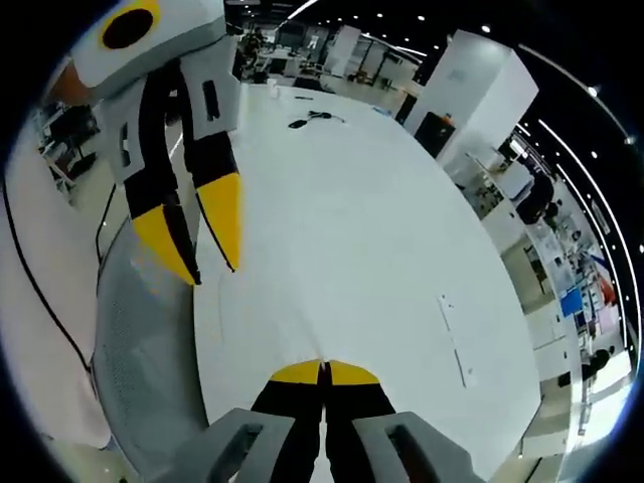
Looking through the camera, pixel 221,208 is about 3 in away.
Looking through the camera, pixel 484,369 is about 17 in away.
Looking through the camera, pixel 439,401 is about 14 in away.
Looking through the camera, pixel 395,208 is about 26 in away.
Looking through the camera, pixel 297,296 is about 16 in away.
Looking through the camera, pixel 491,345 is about 19 in away.
